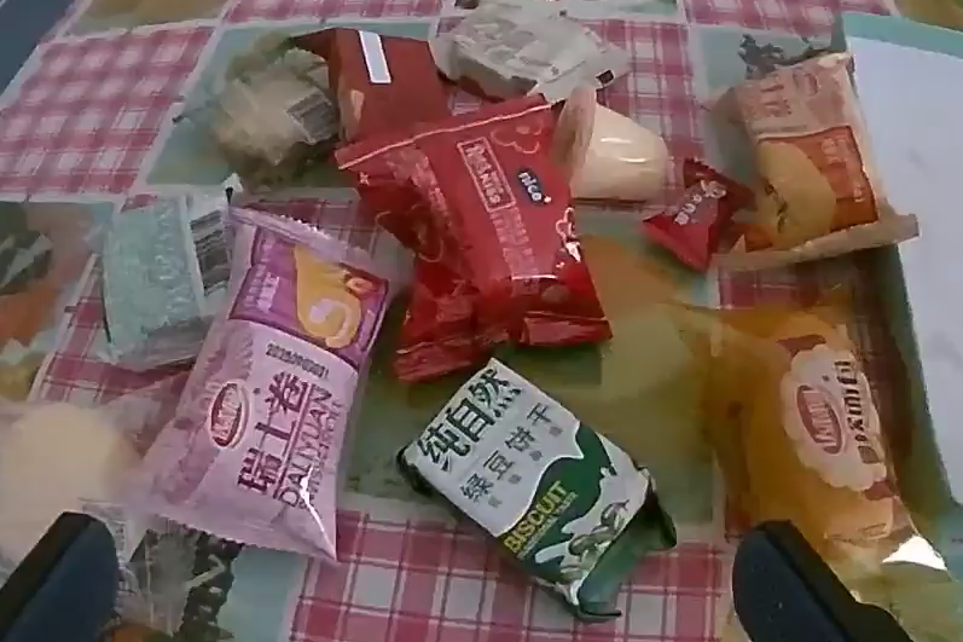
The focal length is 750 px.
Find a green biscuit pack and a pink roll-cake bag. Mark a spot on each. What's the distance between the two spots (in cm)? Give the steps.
Green biscuit pack: pixel (534, 491), depth ≈ 19.4 cm
Pink roll-cake bag: pixel (274, 394), depth ≈ 20.6 cm
Difference across the image ≈ 7.6 cm
Depth difference = 20.6 - 19.4 = 1.2 cm
Straight-line distance = sqrt(difference across the image^2 + depth difference^2) = sqrt(7.6^2 + 1.2^2) = 7.7 cm
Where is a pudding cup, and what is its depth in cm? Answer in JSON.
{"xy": [607, 158], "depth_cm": 25.1}
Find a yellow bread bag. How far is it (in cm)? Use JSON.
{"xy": [830, 431], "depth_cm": 16.9}
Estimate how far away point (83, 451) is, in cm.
20.6
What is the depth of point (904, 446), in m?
0.197
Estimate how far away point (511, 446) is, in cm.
20.3
